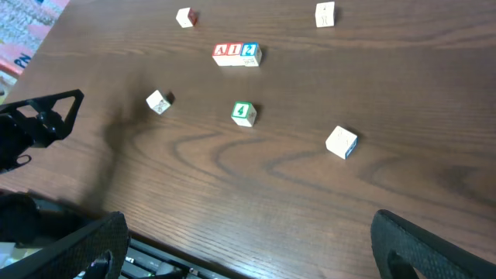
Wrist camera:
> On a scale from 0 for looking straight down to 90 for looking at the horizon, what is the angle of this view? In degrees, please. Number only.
30
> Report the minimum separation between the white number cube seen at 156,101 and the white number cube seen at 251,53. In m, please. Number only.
0.166
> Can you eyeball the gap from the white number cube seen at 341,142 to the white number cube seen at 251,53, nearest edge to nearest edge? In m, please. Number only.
0.200
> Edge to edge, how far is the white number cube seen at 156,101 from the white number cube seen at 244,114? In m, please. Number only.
0.158
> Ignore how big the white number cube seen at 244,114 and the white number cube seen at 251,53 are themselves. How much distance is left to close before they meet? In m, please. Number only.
0.094
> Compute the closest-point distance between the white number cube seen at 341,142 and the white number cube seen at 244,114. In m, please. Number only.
0.128
